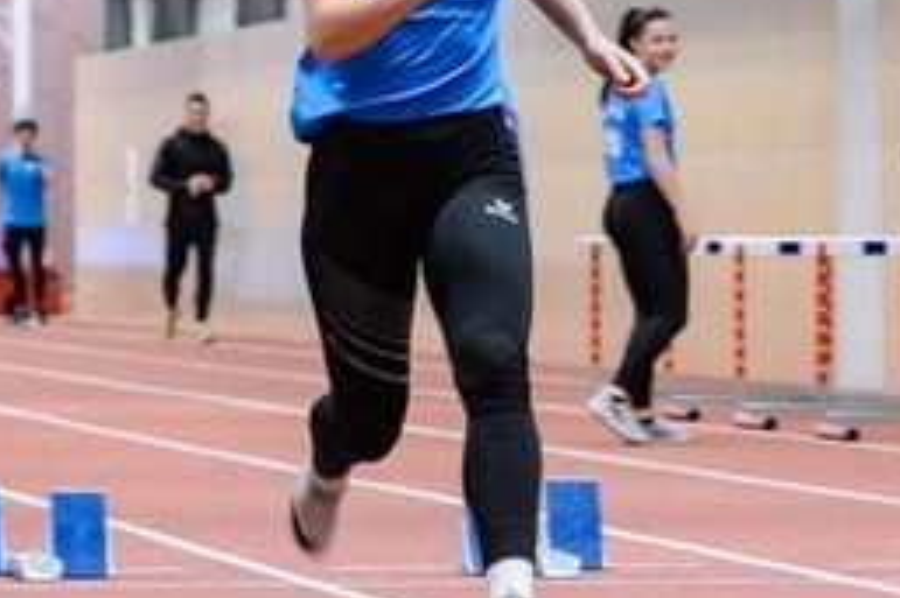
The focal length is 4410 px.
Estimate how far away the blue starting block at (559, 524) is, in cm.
1217.2
